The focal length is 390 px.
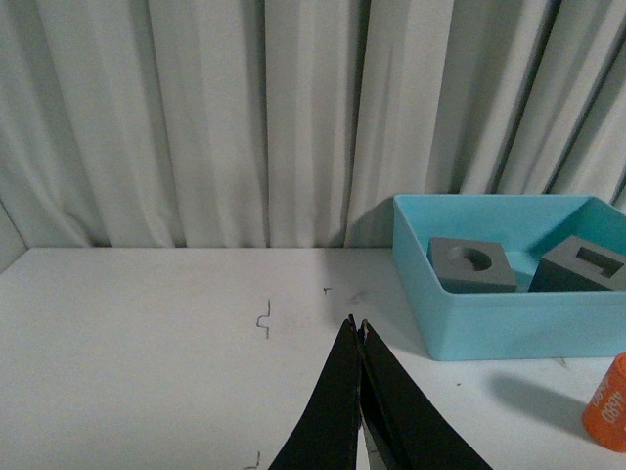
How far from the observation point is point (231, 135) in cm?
51.6

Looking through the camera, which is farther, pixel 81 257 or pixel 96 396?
pixel 81 257

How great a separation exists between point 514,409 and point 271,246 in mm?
396

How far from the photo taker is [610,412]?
13.46 inches

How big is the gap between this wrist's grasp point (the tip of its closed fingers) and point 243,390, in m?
0.34

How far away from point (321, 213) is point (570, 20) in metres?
0.39

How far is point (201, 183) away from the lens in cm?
55.1

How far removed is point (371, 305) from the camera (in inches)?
20.31

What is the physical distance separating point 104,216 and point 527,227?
2.118 ft

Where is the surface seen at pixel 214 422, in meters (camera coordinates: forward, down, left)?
(0.372, 0.174, 0.094)

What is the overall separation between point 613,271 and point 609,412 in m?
0.20

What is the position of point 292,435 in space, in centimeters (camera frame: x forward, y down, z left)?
(6.3, 3.2, 0.3)

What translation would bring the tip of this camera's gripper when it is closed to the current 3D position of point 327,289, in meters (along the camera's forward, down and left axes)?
(0.442, 0.046, -0.011)

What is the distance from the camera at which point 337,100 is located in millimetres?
497

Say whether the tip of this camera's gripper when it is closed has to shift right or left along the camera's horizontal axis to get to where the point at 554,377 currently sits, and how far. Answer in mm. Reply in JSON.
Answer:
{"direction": "right", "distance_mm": 253}

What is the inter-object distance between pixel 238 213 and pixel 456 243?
0.31 m

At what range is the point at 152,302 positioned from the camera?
51.5cm

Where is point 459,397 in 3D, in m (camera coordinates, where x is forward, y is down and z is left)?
(0.398, 0.160, -0.150)

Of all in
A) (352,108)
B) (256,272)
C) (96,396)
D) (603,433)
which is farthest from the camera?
(256,272)

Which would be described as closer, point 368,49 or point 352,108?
point 368,49

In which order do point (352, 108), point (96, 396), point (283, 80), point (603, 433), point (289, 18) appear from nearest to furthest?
point (603, 433) < point (96, 396) < point (289, 18) < point (283, 80) < point (352, 108)

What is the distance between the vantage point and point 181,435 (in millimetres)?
360

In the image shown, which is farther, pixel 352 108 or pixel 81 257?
pixel 81 257

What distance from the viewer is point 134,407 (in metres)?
0.38

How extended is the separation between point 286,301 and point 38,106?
0.41m

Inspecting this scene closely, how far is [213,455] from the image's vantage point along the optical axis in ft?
1.13

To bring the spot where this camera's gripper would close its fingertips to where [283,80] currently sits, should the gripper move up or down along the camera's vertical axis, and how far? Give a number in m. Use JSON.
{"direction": "up", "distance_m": 0.215}
